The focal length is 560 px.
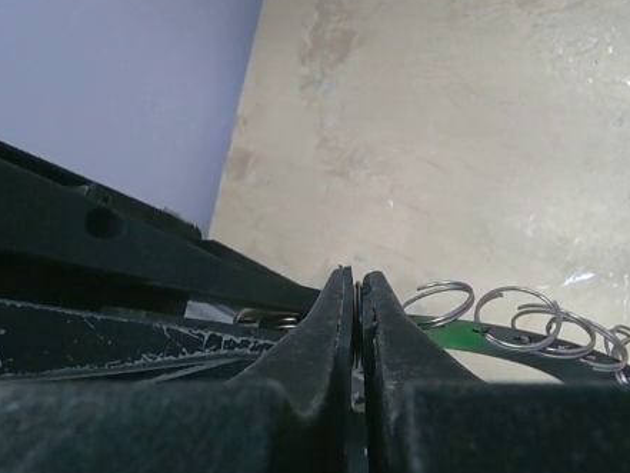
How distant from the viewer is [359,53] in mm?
599

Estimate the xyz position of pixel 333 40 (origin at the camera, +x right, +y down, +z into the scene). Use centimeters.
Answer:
(2.2, -22.1, 63.0)

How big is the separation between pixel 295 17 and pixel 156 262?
23.62 inches

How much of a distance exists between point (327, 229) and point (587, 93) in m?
0.289

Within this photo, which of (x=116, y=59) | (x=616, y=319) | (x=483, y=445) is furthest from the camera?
(x=116, y=59)

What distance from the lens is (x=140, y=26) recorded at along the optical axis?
664 millimetres

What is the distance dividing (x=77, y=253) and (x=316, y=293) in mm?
62

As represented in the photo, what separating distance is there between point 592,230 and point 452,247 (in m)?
0.123

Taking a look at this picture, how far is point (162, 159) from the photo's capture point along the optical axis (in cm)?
71.1

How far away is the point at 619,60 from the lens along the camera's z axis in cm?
39.9

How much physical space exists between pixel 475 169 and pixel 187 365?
38.5cm

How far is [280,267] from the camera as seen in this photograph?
25.50 inches

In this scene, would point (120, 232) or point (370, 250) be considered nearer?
point (120, 232)

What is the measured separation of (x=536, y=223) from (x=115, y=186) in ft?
1.578

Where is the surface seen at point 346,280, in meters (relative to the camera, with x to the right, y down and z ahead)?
(0.008, 0.011, 0.137)

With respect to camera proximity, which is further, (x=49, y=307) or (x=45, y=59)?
(x=45, y=59)

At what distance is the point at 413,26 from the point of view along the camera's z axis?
548 millimetres

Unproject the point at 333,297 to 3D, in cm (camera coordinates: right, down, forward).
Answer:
(0.4, 1.3, 12.2)

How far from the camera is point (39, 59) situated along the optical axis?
23.78 inches

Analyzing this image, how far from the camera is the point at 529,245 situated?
0.436 meters

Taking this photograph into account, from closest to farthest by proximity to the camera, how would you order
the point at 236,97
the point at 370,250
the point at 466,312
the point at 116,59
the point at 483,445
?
1. the point at 483,445
2. the point at 466,312
3. the point at 370,250
4. the point at 116,59
5. the point at 236,97

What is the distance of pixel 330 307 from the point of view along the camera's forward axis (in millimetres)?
115

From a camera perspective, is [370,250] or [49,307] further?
[370,250]
